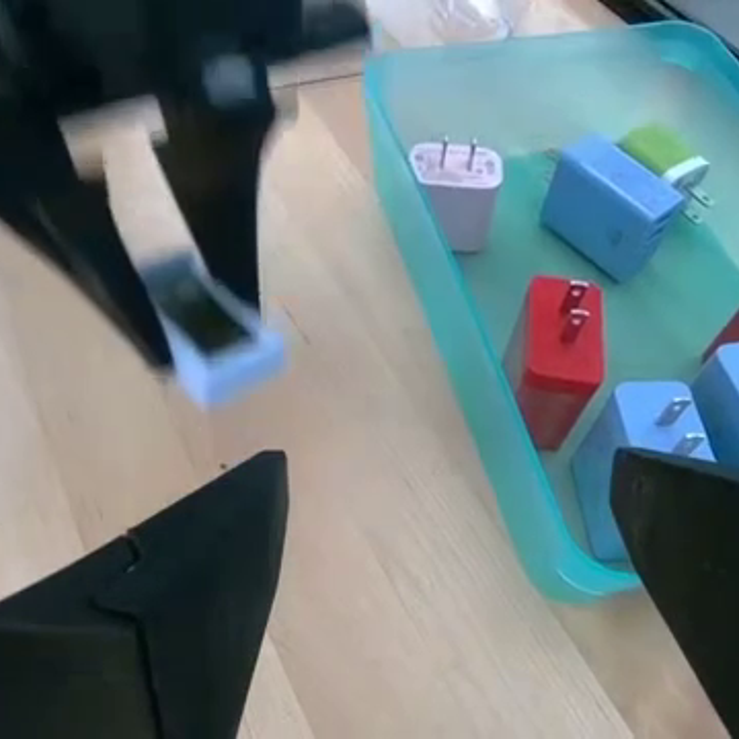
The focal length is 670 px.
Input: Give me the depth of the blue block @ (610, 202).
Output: about 305 millimetres
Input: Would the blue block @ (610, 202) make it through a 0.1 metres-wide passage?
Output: yes
